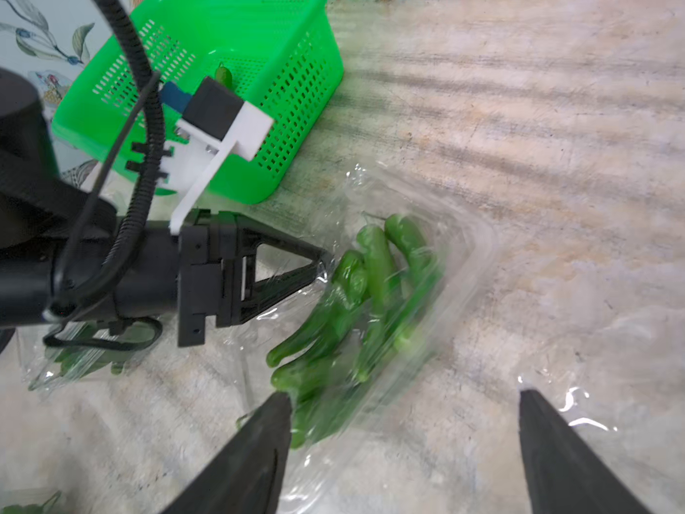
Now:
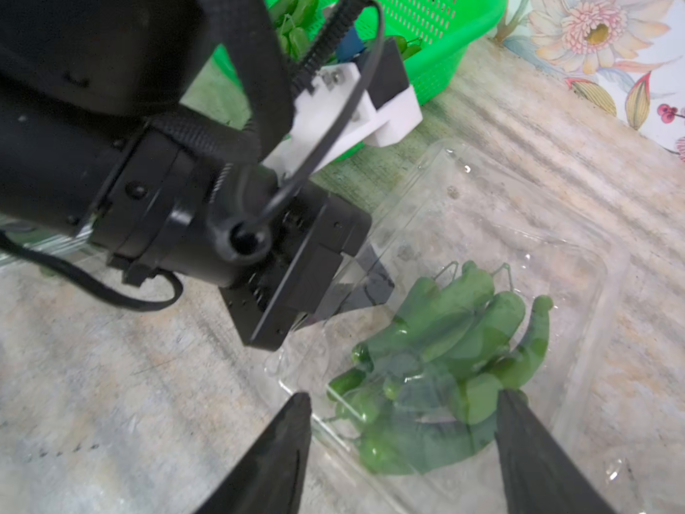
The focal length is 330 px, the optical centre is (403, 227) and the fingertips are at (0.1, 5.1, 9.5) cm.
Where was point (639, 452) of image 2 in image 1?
[586, 332]
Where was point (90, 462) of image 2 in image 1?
[164, 485]
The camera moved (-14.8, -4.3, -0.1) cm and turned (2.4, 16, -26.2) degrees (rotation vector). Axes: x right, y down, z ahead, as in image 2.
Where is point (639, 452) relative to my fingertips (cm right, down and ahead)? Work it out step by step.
In image 1: (586, 332)
Lens distortion: small
Without the rotation = (586, 332) rotated by (-2.4, -16, 26.2) degrees = (423, 383)
Disparity in x = 423 − 639 = -216 px
Pixels from centre = 423 − 403 = 20 px
Depth = (focal length × move right − pixels from centre × move ahead) / disparity = (330 × (-14.8) − 20 × (-0.1)) / (-216) = (-4884 − (-2)) / (-216) = -4882 / (-216) = 22.6 cm
Right of the camera ≈ 16.2 cm
Down from the camera ≈ 14.4 cm
Offset = (right, down, depth) − fingertips = (16.2, 14.4, 22.6) − (0.1, 5.1, 9.5) = (16.1, 9.3, 13.1) cm
Between the fingers? no
